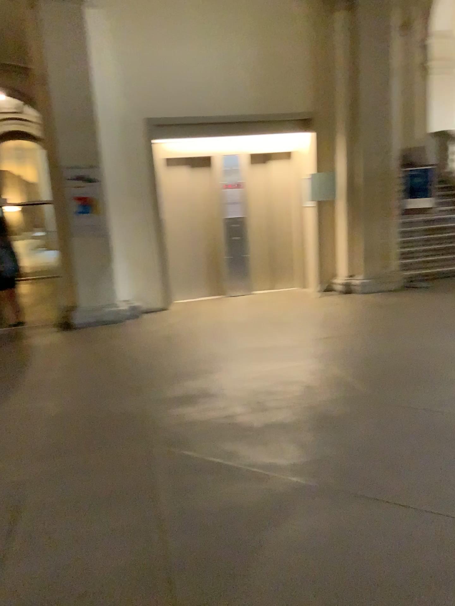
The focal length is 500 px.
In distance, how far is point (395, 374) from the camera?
4.19m

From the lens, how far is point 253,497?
2631 millimetres

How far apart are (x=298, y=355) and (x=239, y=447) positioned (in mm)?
1864

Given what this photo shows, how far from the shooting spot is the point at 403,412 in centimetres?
348

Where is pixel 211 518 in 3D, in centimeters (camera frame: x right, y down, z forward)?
(-8, 109, 248)

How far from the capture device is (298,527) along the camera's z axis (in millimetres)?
2369

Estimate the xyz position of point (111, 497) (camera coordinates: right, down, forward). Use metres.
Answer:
(-0.62, 1.08, 2.71)

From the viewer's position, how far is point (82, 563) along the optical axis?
2234mm

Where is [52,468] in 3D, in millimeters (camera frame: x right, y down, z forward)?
(-1053, 1043, 3047)

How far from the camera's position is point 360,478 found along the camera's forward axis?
2.73m

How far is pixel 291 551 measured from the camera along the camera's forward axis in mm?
2219

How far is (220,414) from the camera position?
12.1 feet

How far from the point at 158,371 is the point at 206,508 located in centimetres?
222

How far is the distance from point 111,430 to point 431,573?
220cm

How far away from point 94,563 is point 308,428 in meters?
1.62

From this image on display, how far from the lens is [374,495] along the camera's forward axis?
2.58 m
